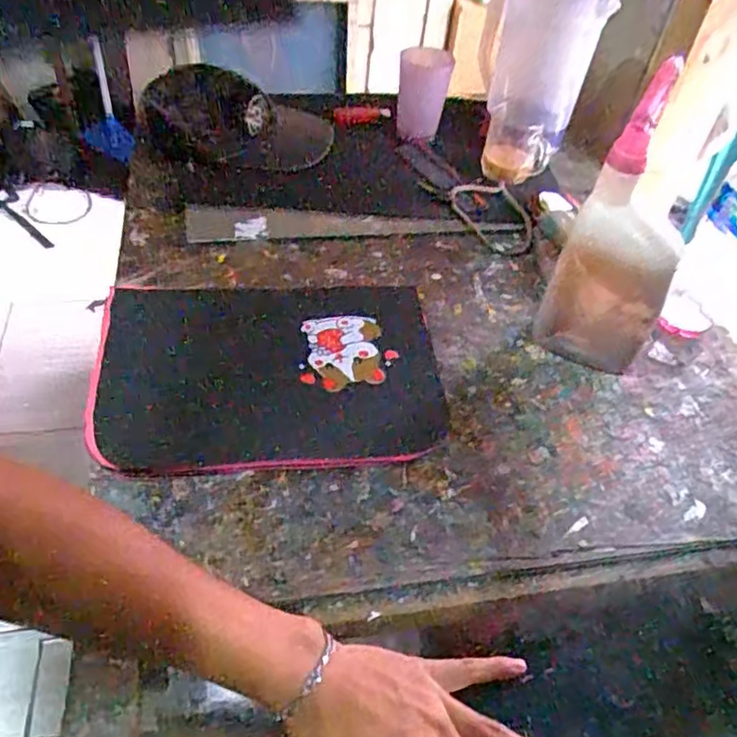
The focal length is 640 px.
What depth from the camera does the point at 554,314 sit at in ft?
1.991

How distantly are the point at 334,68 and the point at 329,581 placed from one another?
1.825m

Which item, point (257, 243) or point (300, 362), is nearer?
point (300, 362)

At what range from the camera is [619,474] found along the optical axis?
54.1 cm

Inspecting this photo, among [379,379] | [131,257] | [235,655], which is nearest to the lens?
[235,655]

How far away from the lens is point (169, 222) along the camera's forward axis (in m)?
0.698

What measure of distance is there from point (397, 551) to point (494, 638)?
0.089 m

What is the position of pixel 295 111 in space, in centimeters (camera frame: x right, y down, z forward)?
(-9.5, -33.7, 83.3)

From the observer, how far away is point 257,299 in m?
0.652

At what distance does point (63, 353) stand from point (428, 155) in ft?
2.961

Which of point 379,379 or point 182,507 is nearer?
point 182,507

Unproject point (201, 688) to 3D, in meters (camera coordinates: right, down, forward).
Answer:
(-0.108, 0.207, 0.411)

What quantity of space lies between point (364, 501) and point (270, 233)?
1.166 feet

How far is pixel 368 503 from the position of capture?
0.500 metres

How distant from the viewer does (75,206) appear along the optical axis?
5.187 ft

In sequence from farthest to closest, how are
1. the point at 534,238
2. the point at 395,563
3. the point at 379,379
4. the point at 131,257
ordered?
the point at 534,238 > the point at 131,257 > the point at 379,379 > the point at 395,563

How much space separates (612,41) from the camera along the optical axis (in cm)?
85.6

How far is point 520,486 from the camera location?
52.7 cm

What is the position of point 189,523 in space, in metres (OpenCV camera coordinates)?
(-0.133, 0.115, 0.473)

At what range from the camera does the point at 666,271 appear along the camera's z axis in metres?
0.539

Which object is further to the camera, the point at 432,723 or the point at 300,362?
the point at 300,362

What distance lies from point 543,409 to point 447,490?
13.5 cm

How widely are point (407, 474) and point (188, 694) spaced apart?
223 millimetres
